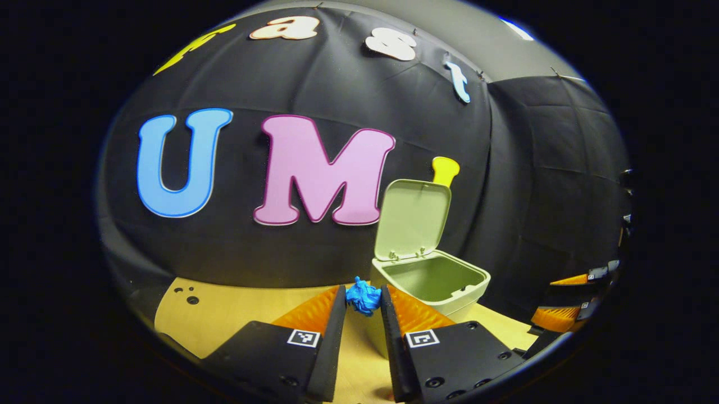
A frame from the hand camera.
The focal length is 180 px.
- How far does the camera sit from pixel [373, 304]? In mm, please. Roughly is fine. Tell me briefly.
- The camera's distance to pixel [373, 304] comes out to 118 mm.
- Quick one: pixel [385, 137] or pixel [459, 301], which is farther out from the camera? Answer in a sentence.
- Given pixel [459, 301] and pixel [385, 137], the farther one from the lens is pixel [385, 137].
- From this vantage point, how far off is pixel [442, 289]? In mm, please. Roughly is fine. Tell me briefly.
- The picture puts pixel [442, 289] at a depth of 387 mm.
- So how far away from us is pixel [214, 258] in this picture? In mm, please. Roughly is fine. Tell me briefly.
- The distance between the lens and pixel [214, 258] is 371 mm.
